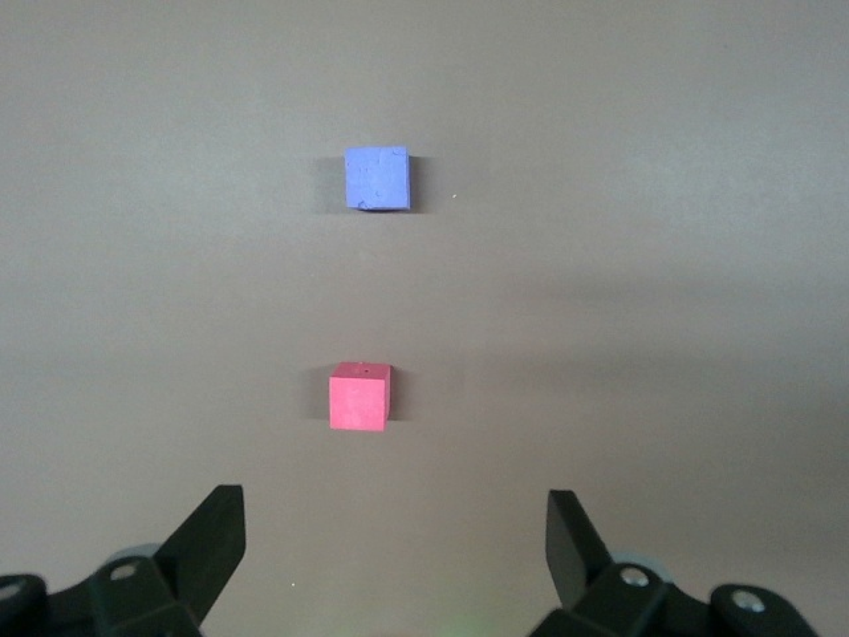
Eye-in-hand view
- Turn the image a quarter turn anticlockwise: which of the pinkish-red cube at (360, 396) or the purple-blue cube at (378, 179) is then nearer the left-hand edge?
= the purple-blue cube
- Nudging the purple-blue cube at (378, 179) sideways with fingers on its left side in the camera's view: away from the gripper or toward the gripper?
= toward the gripper
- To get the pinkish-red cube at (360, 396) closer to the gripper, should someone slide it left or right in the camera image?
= right
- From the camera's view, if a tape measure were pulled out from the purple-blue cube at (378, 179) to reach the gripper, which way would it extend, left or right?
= right
